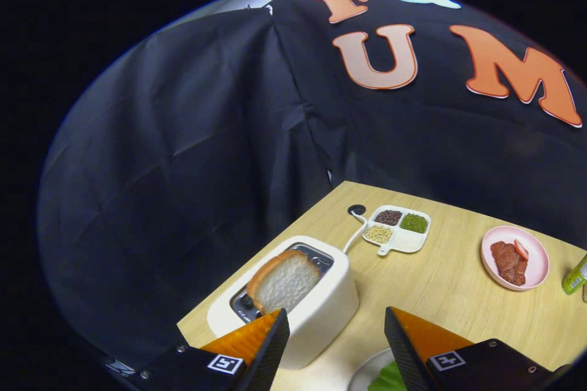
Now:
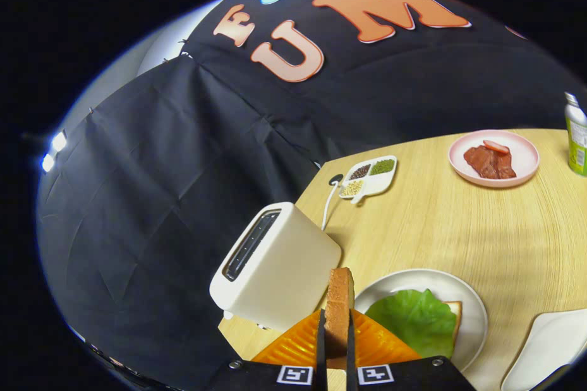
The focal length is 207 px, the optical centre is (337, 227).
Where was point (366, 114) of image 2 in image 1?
[411, 152]
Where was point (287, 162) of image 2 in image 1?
[301, 159]
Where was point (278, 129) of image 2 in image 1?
[311, 122]
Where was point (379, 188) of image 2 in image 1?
[409, 247]
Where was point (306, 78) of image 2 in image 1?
[377, 88]
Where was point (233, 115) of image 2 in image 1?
[274, 89]
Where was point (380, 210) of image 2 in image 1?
[403, 270]
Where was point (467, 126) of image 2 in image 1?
[498, 210]
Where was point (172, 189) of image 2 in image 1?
[171, 141]
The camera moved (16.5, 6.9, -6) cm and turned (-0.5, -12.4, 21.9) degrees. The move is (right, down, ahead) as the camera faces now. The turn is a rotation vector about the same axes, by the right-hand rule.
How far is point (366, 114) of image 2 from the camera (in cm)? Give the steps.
Same point in image 1: (411, 152)
Lens distortion: too large to triangulate
Estimated depth ≈ 68.7 cm
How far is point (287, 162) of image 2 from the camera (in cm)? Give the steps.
Same point in image 1: (301, 159)
Lens distortion: too large to triangulate
Estimated depth ≈ 104.2 cm
